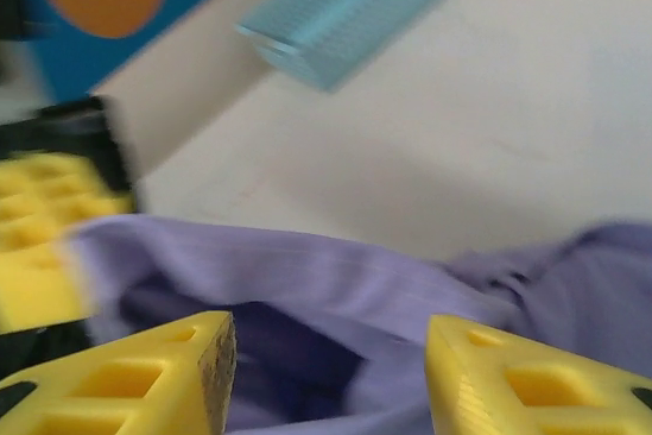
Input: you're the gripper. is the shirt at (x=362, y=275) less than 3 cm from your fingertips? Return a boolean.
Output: false
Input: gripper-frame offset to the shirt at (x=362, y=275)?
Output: right: 1.2 cm, down: 3.6 cm, forward: 6.1 cm
